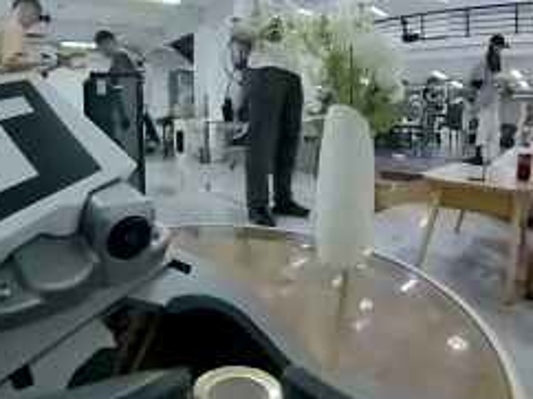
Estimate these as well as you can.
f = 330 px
Q: Could you tell me how long the white vase is in the real world? I need it in millimetres. Digits only.
A: 214
Q: Can you estimate how wide the white vase actually is? I need it in millimetres. Digits only.
A: 72
Q: How far away does the white vase sit from the point where this was shot? I need it in millimetres. Digits only.
A: 403
